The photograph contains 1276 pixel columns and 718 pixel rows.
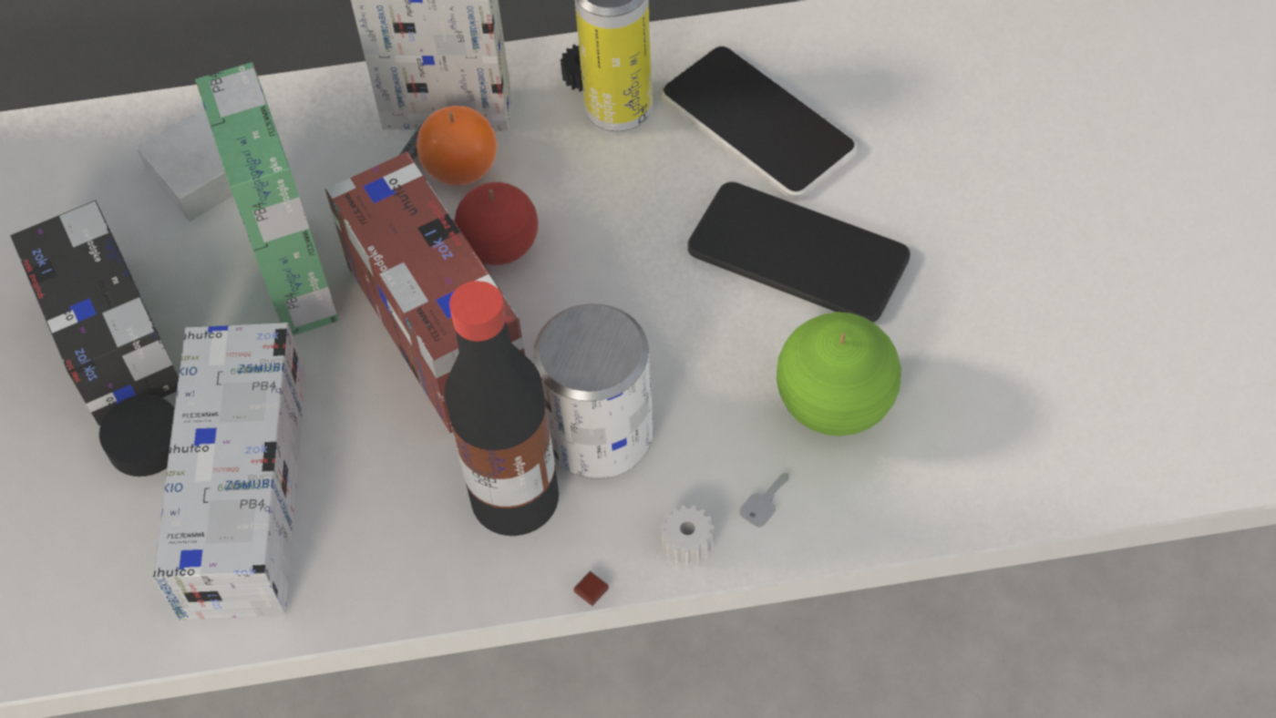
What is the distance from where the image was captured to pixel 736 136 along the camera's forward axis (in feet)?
4.372

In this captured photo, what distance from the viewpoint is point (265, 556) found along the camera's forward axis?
1.090 metres

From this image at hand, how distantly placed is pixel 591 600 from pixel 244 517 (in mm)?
227

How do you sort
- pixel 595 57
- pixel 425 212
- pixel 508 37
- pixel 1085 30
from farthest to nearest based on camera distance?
pixel 508 37 > pixel 1085 30 > pixel 595 57 > pixel 425 212

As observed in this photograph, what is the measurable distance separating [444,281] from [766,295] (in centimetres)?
24.4

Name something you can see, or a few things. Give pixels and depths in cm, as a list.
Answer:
- box (231, 473): 112.2 cm

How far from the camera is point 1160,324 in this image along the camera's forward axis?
1.236 meters

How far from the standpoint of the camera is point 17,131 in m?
1.372

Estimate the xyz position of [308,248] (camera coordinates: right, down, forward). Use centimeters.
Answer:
(-22.4, -7.5, 118.5)

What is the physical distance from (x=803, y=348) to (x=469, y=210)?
0.880 ft

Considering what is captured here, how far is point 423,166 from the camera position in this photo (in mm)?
1305

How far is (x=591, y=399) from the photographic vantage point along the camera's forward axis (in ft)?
3.589

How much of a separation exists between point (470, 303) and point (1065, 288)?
1.593ft

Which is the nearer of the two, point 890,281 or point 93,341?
point 93,341

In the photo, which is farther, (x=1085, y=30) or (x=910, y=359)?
(x=1085, y=30)

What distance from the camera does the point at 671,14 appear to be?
1724 millimetres

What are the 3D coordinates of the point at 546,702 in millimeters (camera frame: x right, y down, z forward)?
(-96, 361, 1828)

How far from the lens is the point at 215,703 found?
1.841m
